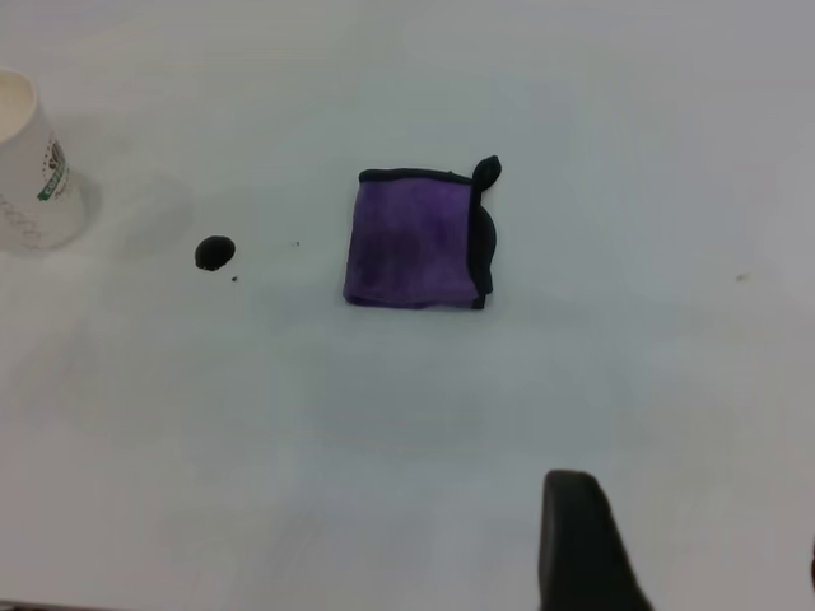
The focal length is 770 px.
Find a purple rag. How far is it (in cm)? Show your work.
Location: (417, 241)
Edges: (352, 225), (496, 235)
Size in the image = √((496 − 352)² + (235 − 225)²) = 144 px
Physical size ≈ 11.1 cm
Distance from the camera = focal length × physical size / size in the image = 770 × 11.1 / 144 = 59.4 cm
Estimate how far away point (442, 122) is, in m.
0.66
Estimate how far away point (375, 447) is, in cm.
51.4
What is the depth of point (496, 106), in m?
0.67
